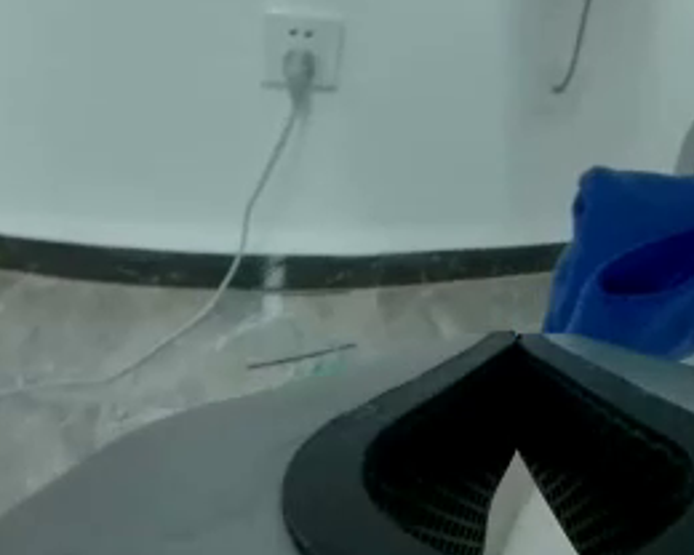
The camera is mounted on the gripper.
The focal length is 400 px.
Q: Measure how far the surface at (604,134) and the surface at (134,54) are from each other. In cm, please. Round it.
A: About 68 centimetres, straight-line.
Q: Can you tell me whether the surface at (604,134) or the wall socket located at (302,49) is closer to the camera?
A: That would be the wall socket located at (302,49).
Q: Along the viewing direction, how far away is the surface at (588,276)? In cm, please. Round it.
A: The depth is 14 centimetres.
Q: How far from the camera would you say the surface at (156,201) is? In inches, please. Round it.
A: It's roughly 24 inches from the lens.
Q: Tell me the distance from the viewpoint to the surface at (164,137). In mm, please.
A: Estimated at 529 millimetres.
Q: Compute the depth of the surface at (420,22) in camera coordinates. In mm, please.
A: About 400 millimetres.
